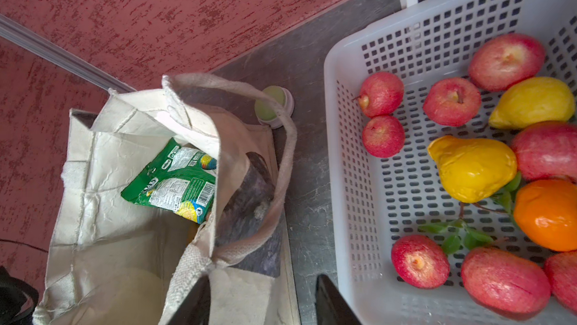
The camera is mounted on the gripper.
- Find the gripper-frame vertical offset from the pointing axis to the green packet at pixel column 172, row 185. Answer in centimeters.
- down: 11.0 centimeters
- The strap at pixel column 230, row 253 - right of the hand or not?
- no
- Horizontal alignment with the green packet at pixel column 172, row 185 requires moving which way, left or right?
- left
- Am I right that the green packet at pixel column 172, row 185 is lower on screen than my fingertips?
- no
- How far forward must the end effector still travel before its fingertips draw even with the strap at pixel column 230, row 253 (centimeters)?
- 7.2 centimeters
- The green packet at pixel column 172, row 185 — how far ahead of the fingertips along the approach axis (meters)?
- 0.244 meters
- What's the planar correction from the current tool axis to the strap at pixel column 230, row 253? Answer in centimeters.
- left: 2.2 centimeters and down: 5.9 centimeters
